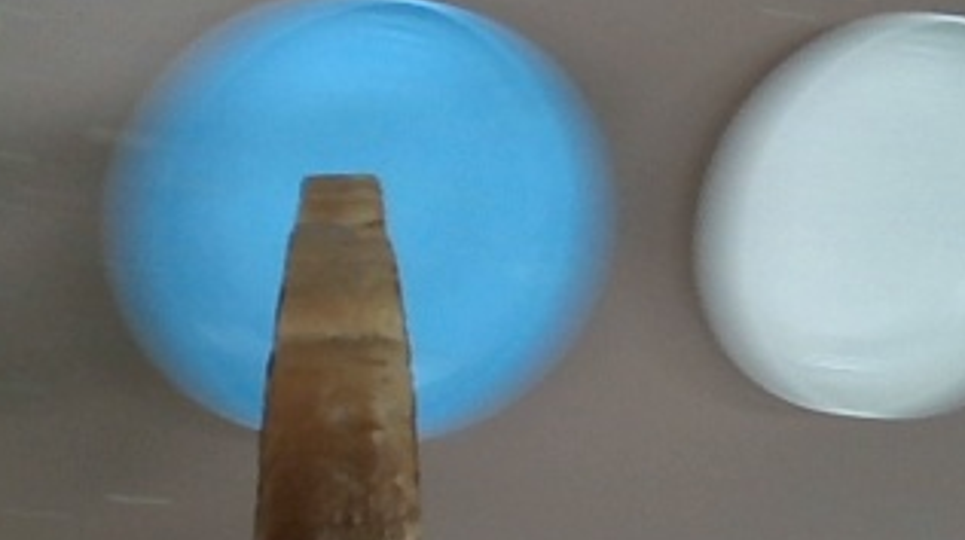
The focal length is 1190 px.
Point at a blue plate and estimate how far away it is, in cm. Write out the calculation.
Position in the image: (459, 141)
Edge pixels: (107, 198), (607, 223)
Size in the image = sqrt((607 - 107)^2 + (223 - 198)^2) = 501 px
Real size ≈ 22.5 cm
Distance from the camera = focal length * real size / size in the image = 1190 * 22.5 / 501 = 53.4 cm
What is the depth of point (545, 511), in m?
0.583
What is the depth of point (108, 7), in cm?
47.9
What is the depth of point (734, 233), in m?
0.550
